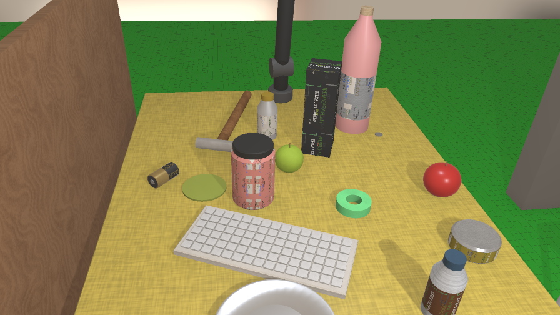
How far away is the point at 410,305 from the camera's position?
69.0cm

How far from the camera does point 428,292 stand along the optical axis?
2.148ft

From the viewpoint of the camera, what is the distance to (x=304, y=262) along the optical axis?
0.738m

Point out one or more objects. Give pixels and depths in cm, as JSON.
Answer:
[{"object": "keyboard", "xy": [270, 250], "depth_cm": 76.3}, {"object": "can", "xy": [475, 240], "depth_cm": 76.7}, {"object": "box", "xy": [320, 106], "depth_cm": 97.9}, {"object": "coaster", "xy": [204, 187], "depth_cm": 92.5}]

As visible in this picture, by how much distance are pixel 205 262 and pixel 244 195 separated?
6.18 inches

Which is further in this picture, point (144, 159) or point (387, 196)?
point (144, 159)

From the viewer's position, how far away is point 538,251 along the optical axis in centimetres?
208.6

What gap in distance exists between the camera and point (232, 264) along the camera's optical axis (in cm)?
73.4

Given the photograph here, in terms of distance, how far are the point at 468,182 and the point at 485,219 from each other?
181.0 centimetres

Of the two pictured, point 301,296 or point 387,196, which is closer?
point 301,296

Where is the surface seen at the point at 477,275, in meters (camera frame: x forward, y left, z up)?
(0.746, -0.335, -0.201)

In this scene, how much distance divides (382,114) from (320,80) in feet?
1.186

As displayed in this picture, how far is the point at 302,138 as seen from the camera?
103.2 cm

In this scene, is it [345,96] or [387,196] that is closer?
[387,196]

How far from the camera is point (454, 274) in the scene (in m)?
0.617

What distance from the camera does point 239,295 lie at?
67.9cm

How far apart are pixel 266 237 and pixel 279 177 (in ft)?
0.686

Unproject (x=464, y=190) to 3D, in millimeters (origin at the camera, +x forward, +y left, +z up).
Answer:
(950, -398, -71)
